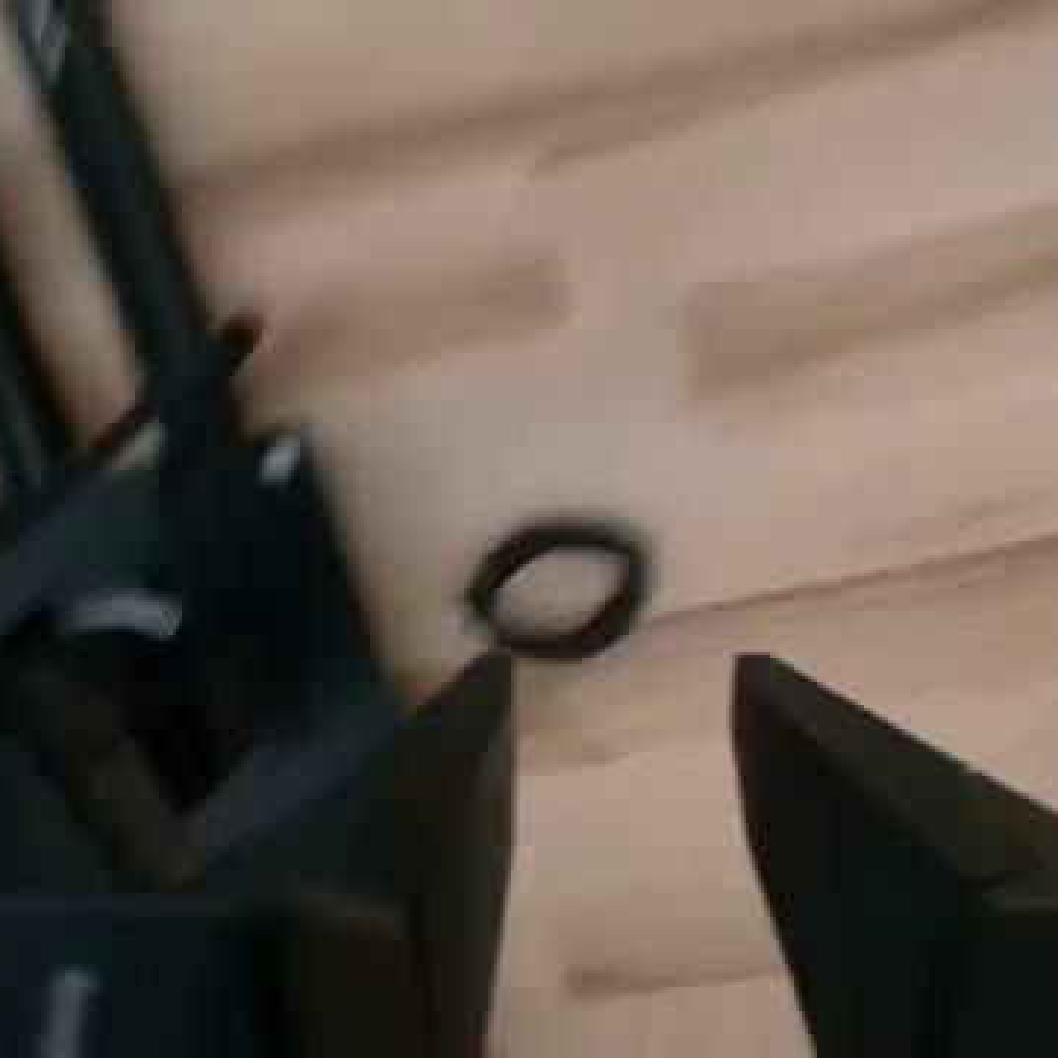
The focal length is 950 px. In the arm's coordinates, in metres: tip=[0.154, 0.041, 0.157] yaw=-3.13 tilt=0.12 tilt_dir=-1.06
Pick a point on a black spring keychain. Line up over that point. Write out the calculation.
Black spring keychain: at (556, 592)
Where the gripper would land: (614, 457)
Error right in the picture ≈ -0.018 m
Error up in the picture ≈ -0.044 m
Picture right, in the arm's axes = (cos(yaw), sin(yaw)) = (cos(-3.13), sin(-3.13)) = (-1.000, -0.012)
Picture up, in the arm's axes = (-sin(yaw), cos(yaw)) = (0.012, -1.000)
Move = error right · picture right + error up · picture up = -0.018 · (-1.000, -0.012) + (-0.044) · (0.012, -1.000) = (0.017, 0.044) m
Goal = tip + move = (0.154, 0.041) + (0.017, 0.044) = (0.171, 0.085) m
Length of the move = √(0.017² + 0.044²) = 0.047 m
Lined up before moving (within 0.02 m)? 0.047 ≥ 0.02, so no
